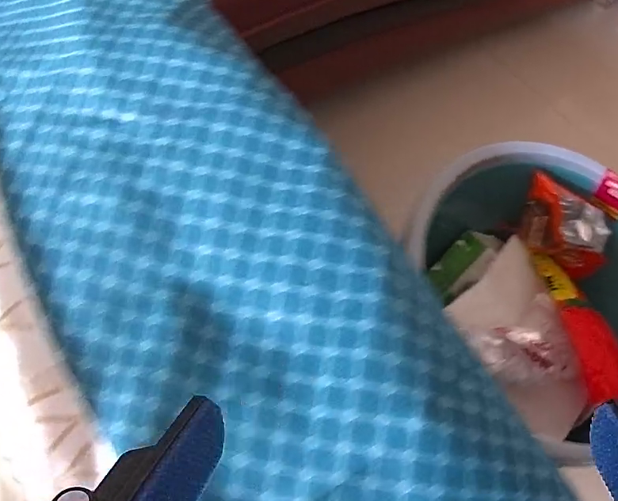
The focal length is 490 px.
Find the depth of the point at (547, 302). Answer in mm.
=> 314 mm
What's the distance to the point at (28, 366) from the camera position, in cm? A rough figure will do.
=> 17 cm
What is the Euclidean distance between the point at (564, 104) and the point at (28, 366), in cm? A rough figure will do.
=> 114 cm
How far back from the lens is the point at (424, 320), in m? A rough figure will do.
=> 0.19 m
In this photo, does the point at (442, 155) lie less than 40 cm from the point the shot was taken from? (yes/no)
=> No
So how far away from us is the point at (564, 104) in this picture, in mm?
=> 983 mm
